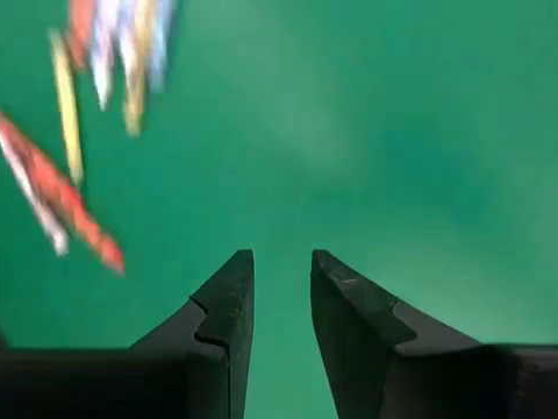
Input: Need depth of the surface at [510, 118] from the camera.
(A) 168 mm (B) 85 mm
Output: (A) 168 mm
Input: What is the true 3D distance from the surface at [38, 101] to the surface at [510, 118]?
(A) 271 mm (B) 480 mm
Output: (A) 271 mm
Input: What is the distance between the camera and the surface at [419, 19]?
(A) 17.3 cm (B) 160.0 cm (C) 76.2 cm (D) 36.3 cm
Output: (A) 17.3 cm
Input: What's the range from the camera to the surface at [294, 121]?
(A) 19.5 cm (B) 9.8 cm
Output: (A) 19.5 cm
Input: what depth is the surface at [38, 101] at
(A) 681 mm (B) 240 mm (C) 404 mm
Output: (B) 240 mm
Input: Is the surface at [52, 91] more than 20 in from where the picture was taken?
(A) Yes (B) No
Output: (B) No
